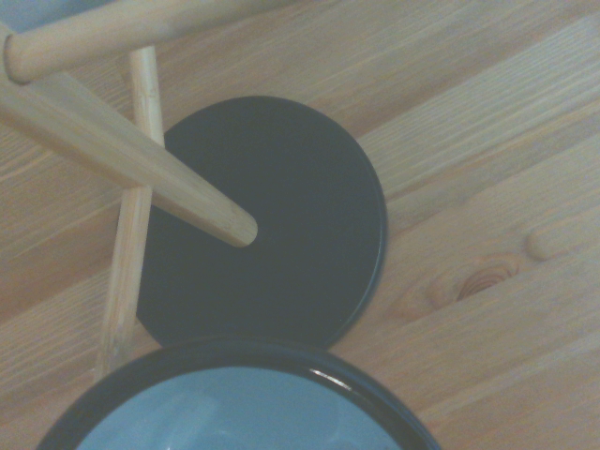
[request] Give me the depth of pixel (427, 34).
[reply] I'd say 323 mm.
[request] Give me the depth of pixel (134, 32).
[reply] I'd say 117 mm.
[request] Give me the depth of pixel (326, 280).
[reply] I'd say 294 mm.
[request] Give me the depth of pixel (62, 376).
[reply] I'd say 334 mm.
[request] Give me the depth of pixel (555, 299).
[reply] I'd say 282 mm.
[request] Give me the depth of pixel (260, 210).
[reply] I'd say 308 mm.
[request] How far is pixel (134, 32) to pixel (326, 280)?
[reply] approx 195 mm
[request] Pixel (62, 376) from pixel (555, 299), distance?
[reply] The distance is about 274 mm.
